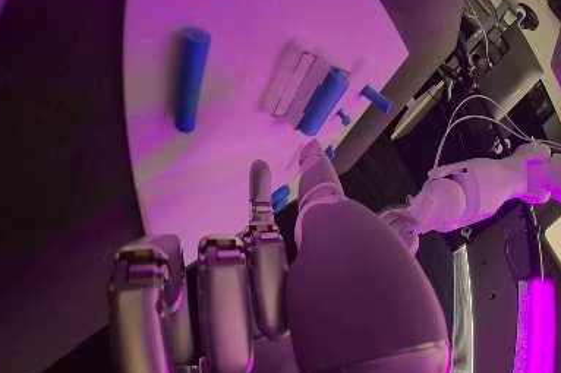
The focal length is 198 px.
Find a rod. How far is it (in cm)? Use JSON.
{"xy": [191, 79], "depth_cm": 8.1}
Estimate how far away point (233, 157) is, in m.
0.190
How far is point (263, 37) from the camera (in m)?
0.107
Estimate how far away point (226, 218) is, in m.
0.282
